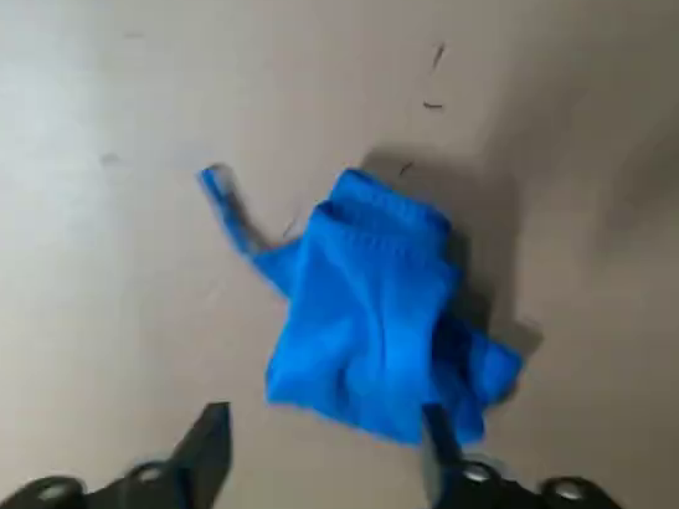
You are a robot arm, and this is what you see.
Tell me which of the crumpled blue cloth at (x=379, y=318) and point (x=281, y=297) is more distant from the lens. point (x=281, y=297)
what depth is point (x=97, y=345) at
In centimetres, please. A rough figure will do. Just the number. 28
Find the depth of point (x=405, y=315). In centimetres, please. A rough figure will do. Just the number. 20
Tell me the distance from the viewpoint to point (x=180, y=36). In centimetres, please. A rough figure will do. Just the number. 19
